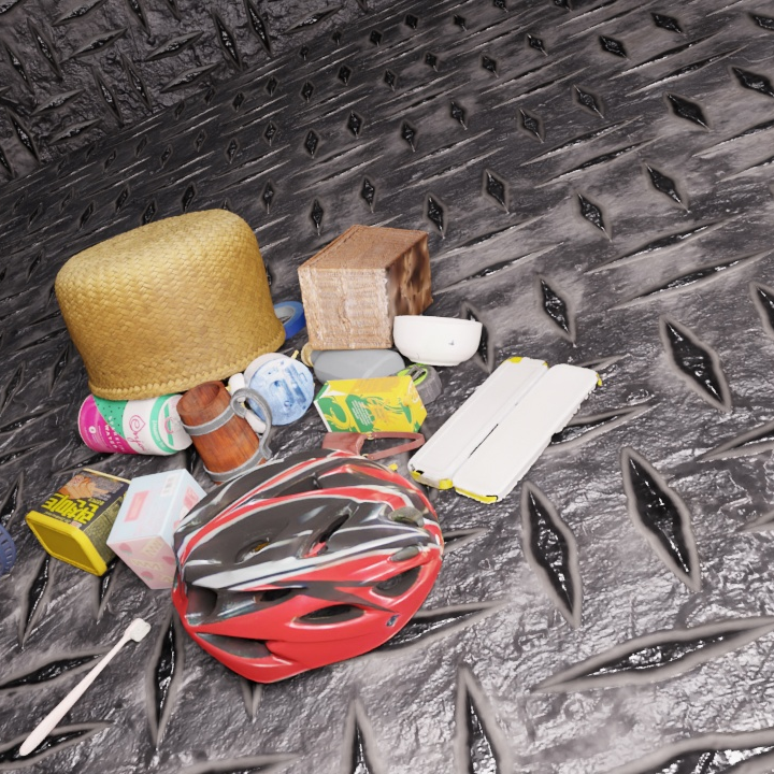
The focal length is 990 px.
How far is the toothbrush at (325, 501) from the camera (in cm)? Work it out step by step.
Edges: (235, 529), (408, 481)
Physical size parallel to the image plane ≈ 19.6 cm
Size in pixels = √((408 - 235)² + (529 - 481)²) = 180 px
Distance from the camera = focal length × physical size / size in pixels = 990 × 19.6 / 180 = 107.8 cm
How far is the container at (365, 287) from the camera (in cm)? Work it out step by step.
Edges: (299, 287), (431, 287)
Physical size parallel to the image plane ≈ 17.2 cm
Size in pixels = 431 - 299 = 132 px
Distance from the camera = focal length × physical size / size in pixels = 990 × 17.2 / 132 = 129.0 cm
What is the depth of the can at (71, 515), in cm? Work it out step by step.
Edges: (93, 469), (67, 563)
Physical size parallel to the image plane ≈ 12.1 cm
Size in pixels = √((93 - 67)² + (563 - 469)²) = 98 px
Distance from the camera = focal length × physical size / size in pixels = 990 × 12.1 / 98 = 122.2 cm
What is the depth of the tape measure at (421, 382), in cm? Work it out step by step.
Edges: (406, 366), (436, 399)
Physical size parallel to the image plane ≈ 5.4 cm
Size in pixels = √((436 - 406)² + (399 - 366)²) = 45 px
Distance from the camera = focal length × physical size / size in pixels = 990 × 5.4 / 45 = 118.8 cm
